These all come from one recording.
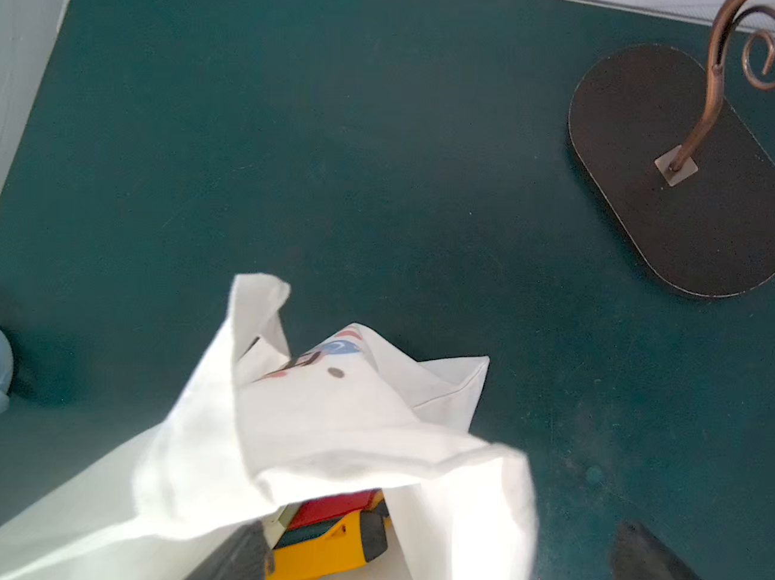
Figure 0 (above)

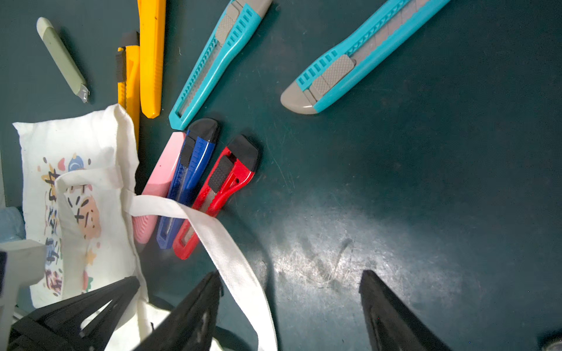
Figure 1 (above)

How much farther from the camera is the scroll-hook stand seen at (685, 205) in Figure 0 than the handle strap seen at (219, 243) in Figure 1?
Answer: 154 millimetres
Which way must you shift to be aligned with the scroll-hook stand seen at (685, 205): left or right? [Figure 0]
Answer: right
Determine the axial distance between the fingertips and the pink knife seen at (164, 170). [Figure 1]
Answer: 145 millimetres
